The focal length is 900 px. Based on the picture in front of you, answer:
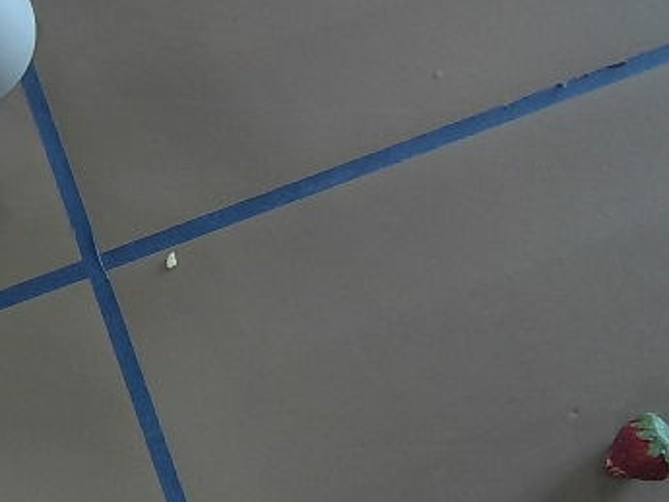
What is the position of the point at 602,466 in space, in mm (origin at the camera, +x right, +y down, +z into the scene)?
(135, 109, 455)

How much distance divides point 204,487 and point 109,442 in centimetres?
5.4

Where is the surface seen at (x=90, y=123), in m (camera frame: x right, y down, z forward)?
(-0.130, -0.068, 0.478)

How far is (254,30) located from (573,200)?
0.191 metres

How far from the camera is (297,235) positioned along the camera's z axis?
47.1cm

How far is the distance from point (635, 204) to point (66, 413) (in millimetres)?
313

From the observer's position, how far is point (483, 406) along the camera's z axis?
459mm

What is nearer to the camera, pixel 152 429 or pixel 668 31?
pixel 152 429

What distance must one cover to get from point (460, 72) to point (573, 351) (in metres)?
0.158

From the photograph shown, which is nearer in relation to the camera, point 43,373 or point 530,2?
point 43,373

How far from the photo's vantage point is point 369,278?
46.8cm

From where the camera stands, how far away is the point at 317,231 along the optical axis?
0.472m

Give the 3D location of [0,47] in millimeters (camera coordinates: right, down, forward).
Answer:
(-141, -86, 380)

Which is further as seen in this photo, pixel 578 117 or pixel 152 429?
pixel 578 117

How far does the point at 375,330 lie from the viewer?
464 millimetres

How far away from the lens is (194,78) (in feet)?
1.586

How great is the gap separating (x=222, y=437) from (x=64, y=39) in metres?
0.228

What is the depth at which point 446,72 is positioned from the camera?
0.487 m

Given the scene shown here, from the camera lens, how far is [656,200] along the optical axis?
478mm

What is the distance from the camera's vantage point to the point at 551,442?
0.457m

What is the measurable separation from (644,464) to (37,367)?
11.97 inches
